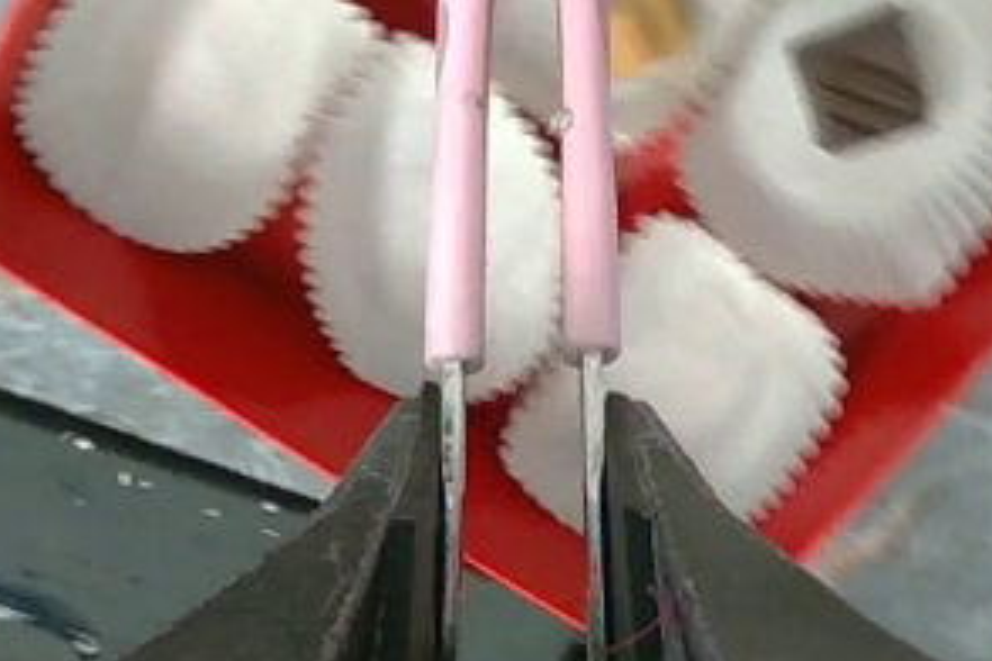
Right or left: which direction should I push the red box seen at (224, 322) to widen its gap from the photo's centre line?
Left.
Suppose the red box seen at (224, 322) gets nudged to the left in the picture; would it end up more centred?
No.
